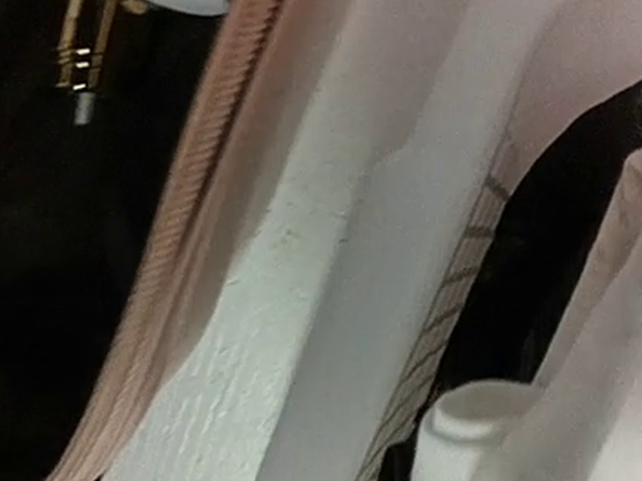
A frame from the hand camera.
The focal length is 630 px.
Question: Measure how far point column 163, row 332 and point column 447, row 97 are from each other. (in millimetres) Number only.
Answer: 62

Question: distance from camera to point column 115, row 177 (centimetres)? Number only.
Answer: 19.9

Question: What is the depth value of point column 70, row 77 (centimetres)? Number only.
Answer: 19.1

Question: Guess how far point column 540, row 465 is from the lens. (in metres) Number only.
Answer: 0.095

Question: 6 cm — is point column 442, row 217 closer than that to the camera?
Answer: no

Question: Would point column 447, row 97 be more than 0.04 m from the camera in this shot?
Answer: yes

